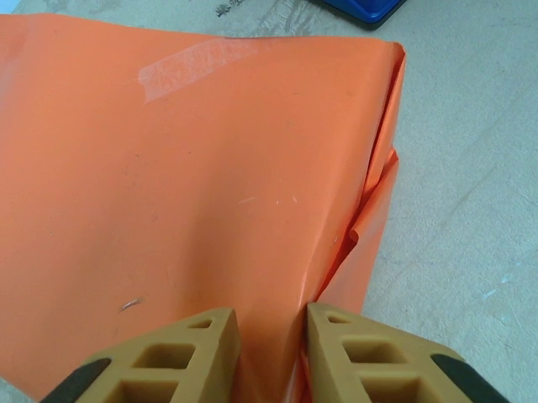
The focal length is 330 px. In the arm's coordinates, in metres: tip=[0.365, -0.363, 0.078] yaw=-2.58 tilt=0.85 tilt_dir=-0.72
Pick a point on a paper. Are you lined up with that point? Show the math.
Paper: pixel (210, 168)
Where the gripper would land if lowered straight down: (268, 318)
Error right in the image ≈ -0.015 m
Error up in the image ≈ 0.045 m
Image right, in the arm's axes = (cos(yaw), sin(yaw)) = (cos(-2.58), sin(-2.58)) = (-0.846, -0.533)
Image up, in the arm's axes = (-sin(yaw), cos(yaw)) = (0.533, -0.846)
Move = error right × image right + error up × image up = -0.015 × (-0.846, -0.533) + 0.045 × (0.533, -0.846) = (0.037, -0.030) m
New position = tip + move = (0.365, -0.363) + (0.037, -0.030) = (0.402, -0.393) m
Length of the move = √(0.037² + (-0.030)²) = 0.048 m
Lined up (within 0.02 m)? 0.048 ≥ 0.02, so no
